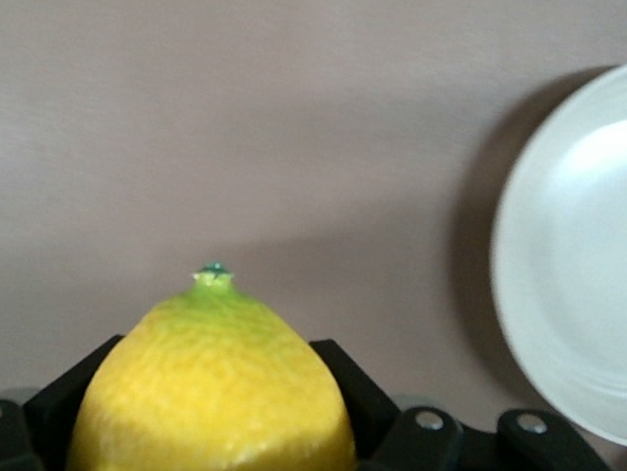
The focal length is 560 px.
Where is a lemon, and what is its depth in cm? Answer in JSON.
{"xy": [213, 404], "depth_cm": 10.4}
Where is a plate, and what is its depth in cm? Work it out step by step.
Location: (604, 239)
Opposite edges: (603, 73), (603, 435)
Size in pixels = 435 - 73 = 362 px
Physical size ~ 17.6 cm
Distance = focal length * physical size / size in pixels = 560 * 17.6 / 362 = 27.2 cm
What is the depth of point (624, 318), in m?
0.28
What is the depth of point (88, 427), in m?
0.11
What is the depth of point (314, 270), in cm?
28.0
